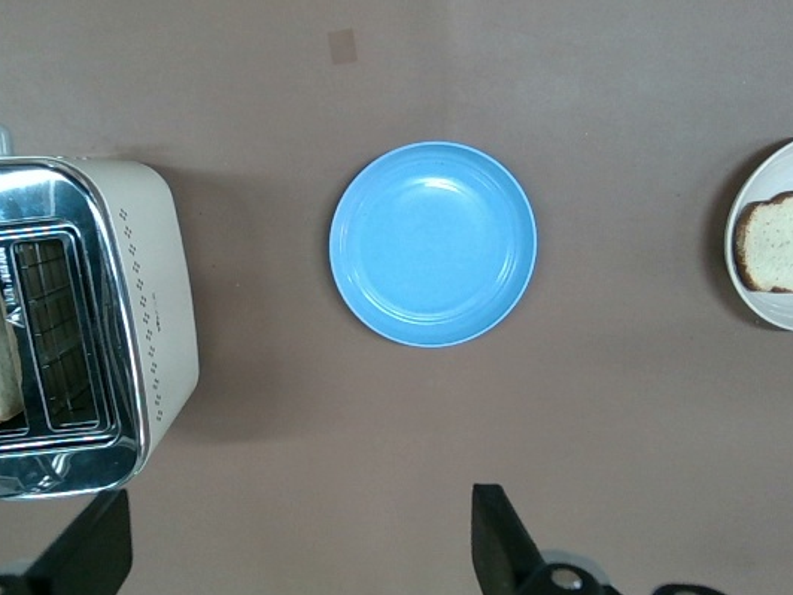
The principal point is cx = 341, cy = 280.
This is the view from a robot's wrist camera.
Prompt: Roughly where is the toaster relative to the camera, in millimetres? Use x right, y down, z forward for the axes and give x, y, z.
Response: (-179, -30, 389)

